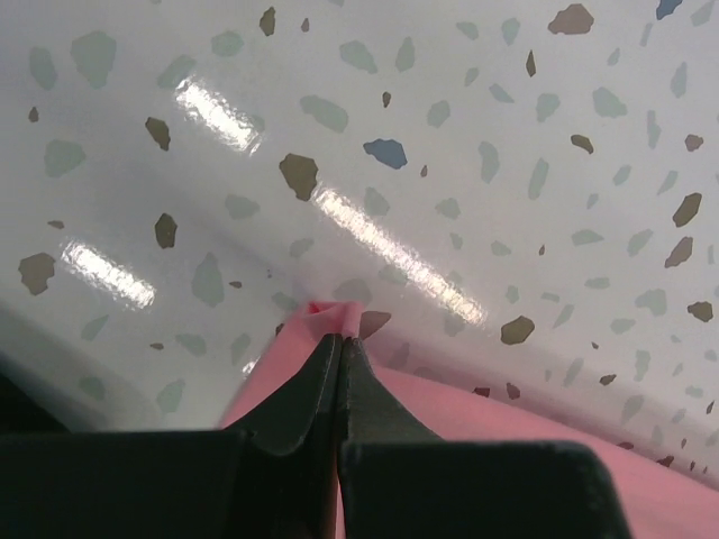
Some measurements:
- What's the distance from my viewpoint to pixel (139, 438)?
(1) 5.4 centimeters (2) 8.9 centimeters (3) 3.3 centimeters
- 3
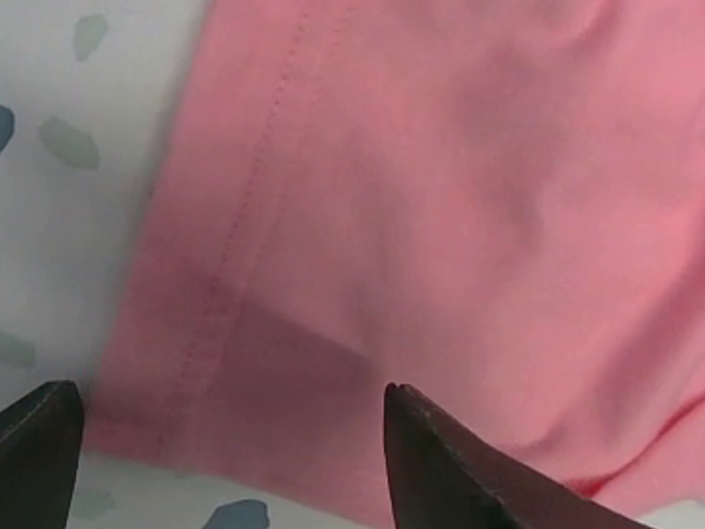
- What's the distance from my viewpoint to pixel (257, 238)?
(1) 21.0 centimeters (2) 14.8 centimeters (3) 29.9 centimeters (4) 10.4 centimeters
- 2
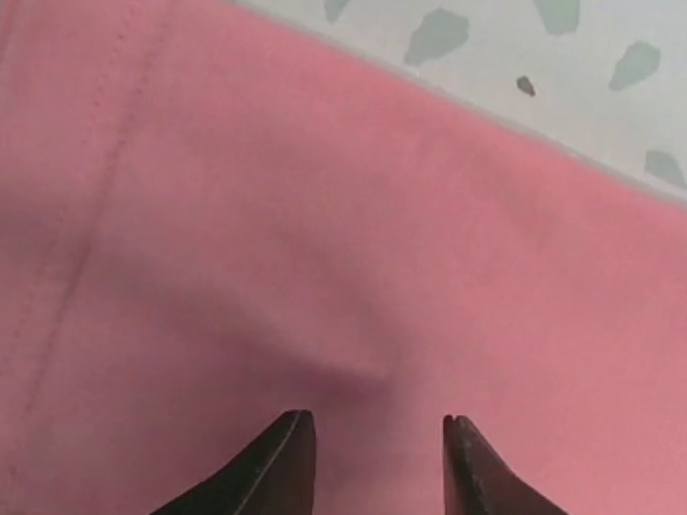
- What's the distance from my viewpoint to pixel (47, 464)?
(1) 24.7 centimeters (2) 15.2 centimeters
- 2
